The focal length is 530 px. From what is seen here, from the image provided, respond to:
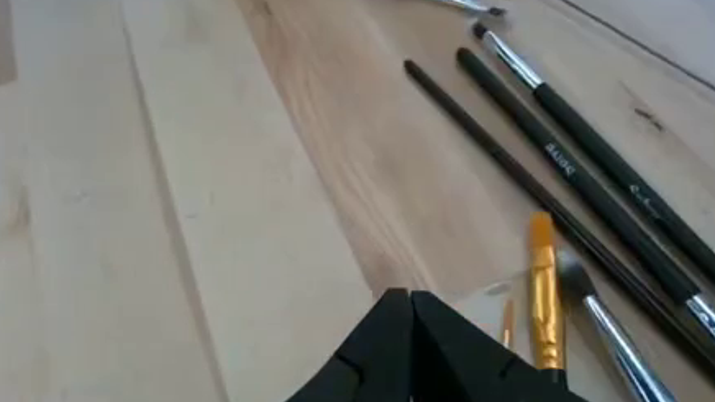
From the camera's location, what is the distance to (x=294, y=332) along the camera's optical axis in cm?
13.8

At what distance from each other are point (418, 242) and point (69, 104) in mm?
135

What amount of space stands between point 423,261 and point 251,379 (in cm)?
5.5

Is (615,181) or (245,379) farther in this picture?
(615,181)

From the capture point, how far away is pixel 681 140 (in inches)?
6.31

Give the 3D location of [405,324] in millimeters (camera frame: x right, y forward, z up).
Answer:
(8, 87, -20)

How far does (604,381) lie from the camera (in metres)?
0.124

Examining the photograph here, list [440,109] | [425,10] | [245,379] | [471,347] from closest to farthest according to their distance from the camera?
[471,347] → [245,379] → [440,109] → [425,10]

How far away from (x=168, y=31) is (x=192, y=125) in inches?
2.04

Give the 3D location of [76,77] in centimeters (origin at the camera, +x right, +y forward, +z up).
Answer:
(-10.4, 19.9, 4.5)

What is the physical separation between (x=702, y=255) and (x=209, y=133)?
14.9 centimetres

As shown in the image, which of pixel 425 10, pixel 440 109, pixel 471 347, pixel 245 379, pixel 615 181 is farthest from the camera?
pixel 425 10

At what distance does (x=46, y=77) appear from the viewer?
7.89 inches

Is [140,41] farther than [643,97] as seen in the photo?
Yes

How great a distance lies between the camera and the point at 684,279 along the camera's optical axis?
5.21 inches

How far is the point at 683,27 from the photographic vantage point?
18.6 centimetres

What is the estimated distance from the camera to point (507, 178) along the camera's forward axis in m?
0.158

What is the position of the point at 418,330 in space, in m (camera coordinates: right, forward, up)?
(0.010, 0.086, -0.021)

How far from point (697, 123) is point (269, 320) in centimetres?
14.0

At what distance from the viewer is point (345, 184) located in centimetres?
16.2

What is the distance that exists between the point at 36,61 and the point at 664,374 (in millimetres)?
232

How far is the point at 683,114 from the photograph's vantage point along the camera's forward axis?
16.5 centimetres

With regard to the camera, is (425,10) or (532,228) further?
(425,10)
